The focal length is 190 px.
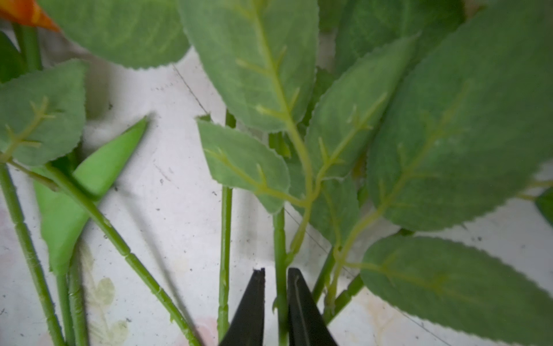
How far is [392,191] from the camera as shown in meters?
0.067

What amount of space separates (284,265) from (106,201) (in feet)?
0.377

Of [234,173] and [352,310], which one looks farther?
[352,310]

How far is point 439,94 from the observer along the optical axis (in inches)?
2.25

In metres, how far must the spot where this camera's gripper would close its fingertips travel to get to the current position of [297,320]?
0.031

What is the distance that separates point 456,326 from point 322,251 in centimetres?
5.3

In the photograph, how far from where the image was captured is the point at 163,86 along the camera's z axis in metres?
0.097

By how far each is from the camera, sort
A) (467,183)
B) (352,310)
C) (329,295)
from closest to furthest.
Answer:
(467,183)
(329,295)
(352,310)

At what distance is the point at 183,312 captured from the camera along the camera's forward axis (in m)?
0.129

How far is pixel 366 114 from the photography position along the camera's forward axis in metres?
0.066

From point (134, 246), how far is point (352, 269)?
0.131 m

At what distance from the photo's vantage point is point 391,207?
0.068 meters

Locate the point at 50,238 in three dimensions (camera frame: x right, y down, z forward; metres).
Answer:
(-0.127, 0.037, 0.110)

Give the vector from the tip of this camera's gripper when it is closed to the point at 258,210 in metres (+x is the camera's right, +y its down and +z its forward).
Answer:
(-0.009, -0.030, 0.009)

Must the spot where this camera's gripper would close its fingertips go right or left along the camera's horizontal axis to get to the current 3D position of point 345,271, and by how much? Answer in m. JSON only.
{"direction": "right", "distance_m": 0.038}

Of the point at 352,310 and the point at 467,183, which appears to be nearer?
the point at 467,183

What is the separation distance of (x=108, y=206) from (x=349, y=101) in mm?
145

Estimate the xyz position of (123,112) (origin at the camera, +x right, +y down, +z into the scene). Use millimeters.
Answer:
(-81, -28, 104)

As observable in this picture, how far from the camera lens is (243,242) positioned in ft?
0.360

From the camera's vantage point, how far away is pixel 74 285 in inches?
5.19

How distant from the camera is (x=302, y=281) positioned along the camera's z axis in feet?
0.274

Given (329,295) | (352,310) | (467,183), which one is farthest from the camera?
(352,310)

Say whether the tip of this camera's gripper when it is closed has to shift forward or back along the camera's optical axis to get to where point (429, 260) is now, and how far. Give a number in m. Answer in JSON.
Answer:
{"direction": "back", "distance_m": 0.032}

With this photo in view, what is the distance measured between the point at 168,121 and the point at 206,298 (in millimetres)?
103

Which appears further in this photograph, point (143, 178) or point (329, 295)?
point (143, 178)

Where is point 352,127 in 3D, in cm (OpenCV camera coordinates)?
(2.7, -1.3, 6.7)

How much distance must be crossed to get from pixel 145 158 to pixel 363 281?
0.121 metres
